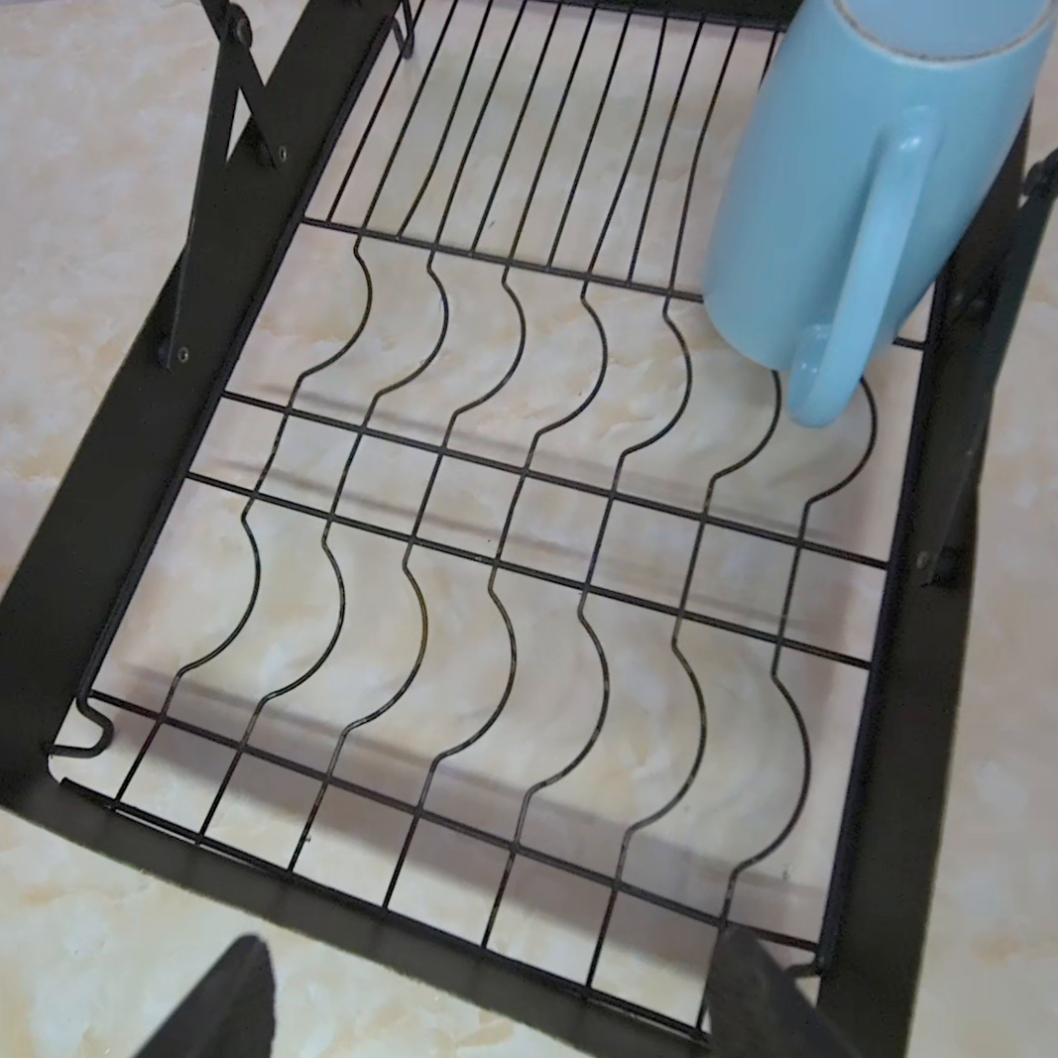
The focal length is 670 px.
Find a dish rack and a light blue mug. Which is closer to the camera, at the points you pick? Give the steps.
Dish rack: pixel (472, 649), depth ≈ 25.1 cm
Light blue mug: pixel (895, 96), depth ≈ 17.5 cm
Comparison: 17.5 < 25.1
Closer: light blue mug
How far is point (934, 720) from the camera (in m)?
0.188
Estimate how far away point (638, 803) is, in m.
0.232
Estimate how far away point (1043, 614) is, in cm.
25.5
